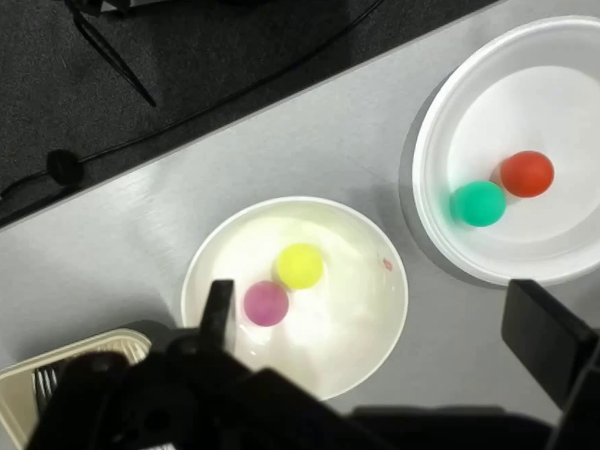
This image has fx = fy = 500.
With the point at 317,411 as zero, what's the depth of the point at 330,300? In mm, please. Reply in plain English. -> In this image, the point at 330,300 is behind the point at 317,411 by roughly 365mm.
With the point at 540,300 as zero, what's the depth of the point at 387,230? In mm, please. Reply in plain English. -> In this image, the point at 387,230 is behind the point at 540,300 by roughly 316mm.
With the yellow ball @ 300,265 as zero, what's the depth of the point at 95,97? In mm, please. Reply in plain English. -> In this image, the point at 95,97 is behind the yellow ball @ 300,265 by roughly 745mm.
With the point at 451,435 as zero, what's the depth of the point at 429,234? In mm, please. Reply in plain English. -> In this image, the point at 429,234 is behind the point at 451,435 by roughly 345mm.
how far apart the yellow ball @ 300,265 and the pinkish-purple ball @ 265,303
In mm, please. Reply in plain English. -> distance from the yellow ball @ 300,265 to the pinkish-purple ball @ 265,303 is roughly 47mm
